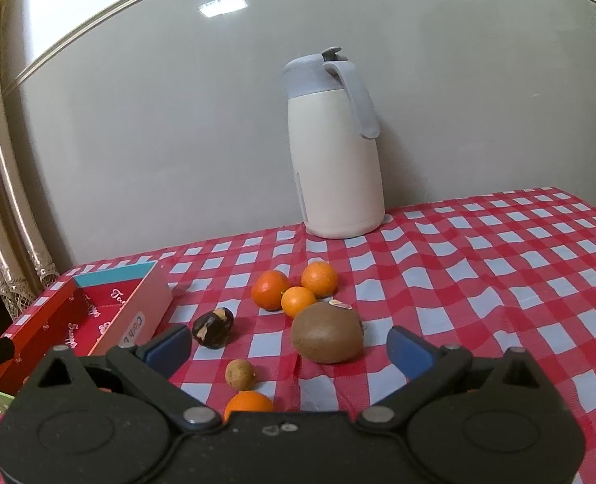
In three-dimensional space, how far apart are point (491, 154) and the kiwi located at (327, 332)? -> Approximately 0.520m.
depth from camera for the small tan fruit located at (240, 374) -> 0.206m, roughly.
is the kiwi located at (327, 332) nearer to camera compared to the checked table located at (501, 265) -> yes
